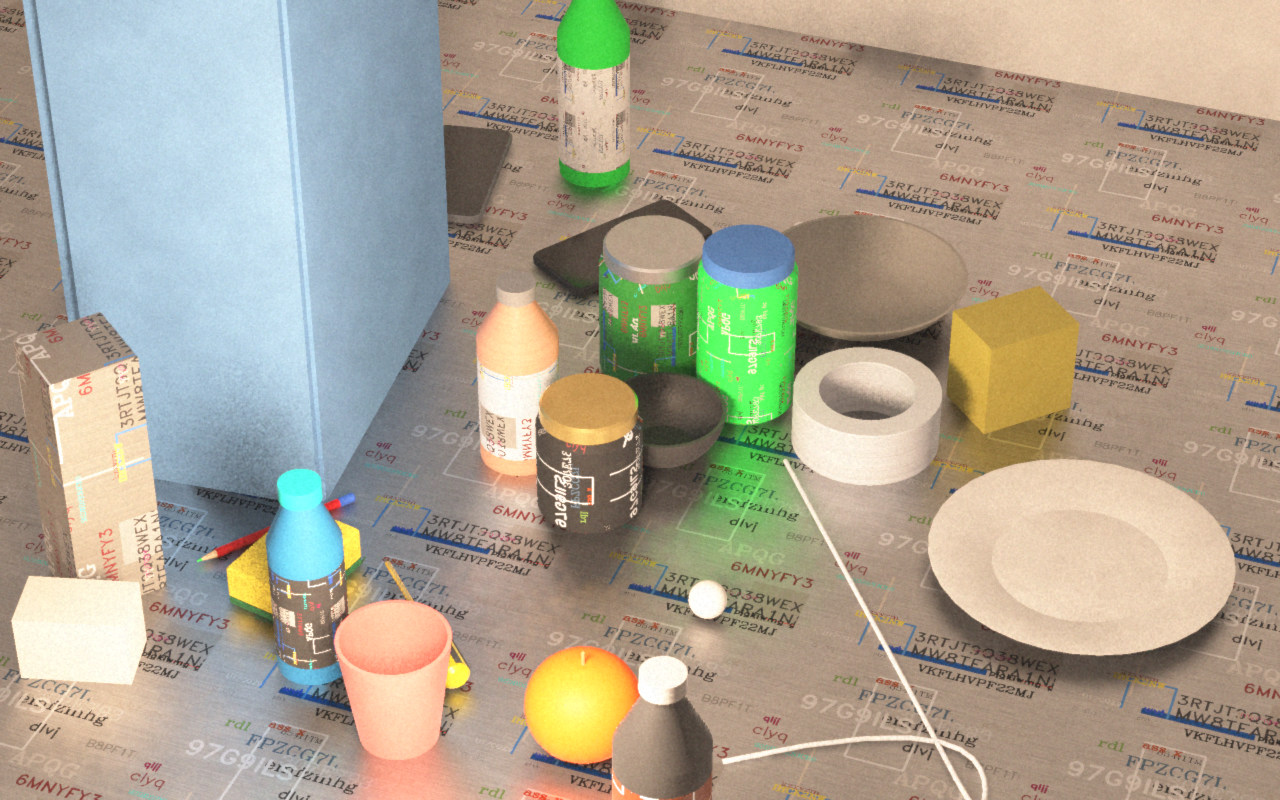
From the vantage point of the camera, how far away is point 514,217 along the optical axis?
8.352ft

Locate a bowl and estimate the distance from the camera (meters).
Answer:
(677, 417), 2.299 meters

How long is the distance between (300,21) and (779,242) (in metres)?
0.445

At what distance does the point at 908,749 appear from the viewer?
2.011 meters

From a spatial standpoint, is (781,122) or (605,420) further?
(781,122)

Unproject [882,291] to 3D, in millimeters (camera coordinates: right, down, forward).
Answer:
(204, -91, 2448)

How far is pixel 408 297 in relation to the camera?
2.355m

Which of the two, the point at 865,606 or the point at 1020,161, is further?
the point at 1020,161

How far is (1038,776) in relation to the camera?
199.0 cm

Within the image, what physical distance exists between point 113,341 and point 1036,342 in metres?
0.715

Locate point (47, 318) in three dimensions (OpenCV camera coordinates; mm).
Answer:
(-493, -68, 2422)

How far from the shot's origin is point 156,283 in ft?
7.002

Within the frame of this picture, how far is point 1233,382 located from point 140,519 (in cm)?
88.3

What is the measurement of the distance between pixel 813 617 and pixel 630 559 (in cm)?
14.9

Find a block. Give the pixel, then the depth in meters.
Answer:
(1012, 359), 2.265 meters

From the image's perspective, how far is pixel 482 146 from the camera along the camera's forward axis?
262.4 cm

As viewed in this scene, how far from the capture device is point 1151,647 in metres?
2.073

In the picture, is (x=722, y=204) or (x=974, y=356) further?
(x=722, y=204)

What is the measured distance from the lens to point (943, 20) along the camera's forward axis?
2742mm
